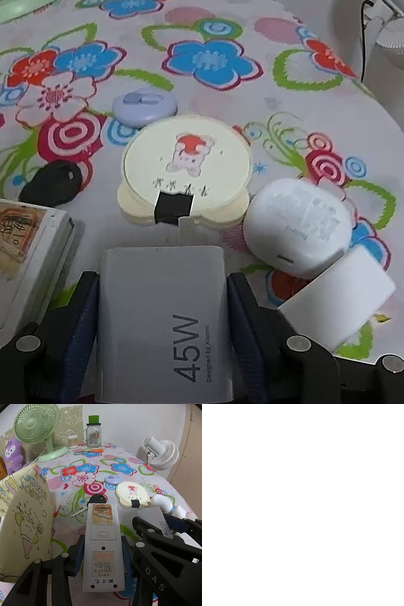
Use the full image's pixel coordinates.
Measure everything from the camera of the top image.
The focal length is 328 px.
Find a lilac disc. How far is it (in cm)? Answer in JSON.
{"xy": [144, 105], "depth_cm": 21.3}
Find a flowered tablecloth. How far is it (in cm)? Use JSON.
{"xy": [219, 58], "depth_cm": 25.9}
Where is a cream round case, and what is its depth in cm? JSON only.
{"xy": [187, 164], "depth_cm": 18.1}
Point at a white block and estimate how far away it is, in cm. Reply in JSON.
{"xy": [341, 302], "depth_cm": 10.0}
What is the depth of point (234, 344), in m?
0.098
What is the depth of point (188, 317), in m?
0.104
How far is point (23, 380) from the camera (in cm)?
6.3
